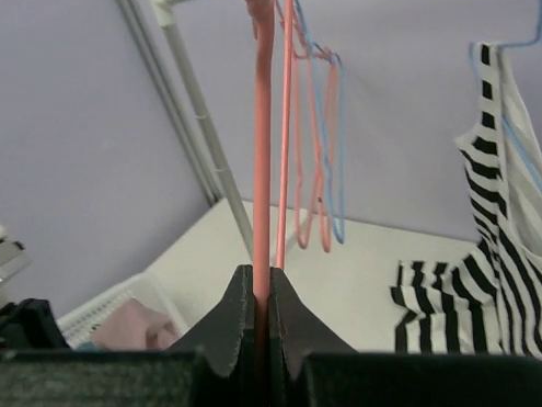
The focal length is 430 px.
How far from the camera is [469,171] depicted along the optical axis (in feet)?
1.954

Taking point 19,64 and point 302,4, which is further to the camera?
point 19,64

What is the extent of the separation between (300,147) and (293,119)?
6.2cm

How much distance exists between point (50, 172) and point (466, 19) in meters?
0.759

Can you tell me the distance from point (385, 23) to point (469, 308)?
439 millimetres

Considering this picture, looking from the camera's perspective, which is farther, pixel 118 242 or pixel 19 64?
pixel 118 242

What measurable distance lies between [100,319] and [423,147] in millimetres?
645

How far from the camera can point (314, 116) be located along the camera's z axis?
31.69 inches

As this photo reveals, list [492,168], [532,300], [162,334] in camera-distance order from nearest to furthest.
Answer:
[532,300]
[492,168]
[162,334]

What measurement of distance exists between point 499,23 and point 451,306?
396mm

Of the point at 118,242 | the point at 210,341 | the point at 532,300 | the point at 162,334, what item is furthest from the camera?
the point at 118,242

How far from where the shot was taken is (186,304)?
850 millimetres

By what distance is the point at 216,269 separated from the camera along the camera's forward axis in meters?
0.916

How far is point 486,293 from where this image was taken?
660 millimetres

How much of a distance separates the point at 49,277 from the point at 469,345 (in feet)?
2.565

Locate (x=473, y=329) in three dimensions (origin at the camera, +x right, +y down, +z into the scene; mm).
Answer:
(296, 184, 619)

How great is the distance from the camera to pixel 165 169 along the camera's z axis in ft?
3.433

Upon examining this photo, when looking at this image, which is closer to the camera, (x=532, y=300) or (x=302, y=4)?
(x=532, y=300)

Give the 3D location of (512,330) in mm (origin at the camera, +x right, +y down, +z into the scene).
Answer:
(289, 152, 505)

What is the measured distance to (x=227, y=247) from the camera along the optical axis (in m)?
0.970

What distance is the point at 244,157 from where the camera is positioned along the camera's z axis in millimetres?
1007

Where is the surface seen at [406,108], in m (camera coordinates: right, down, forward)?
(0.215, -0.151, 0.687)

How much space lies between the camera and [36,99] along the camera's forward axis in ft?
2.607
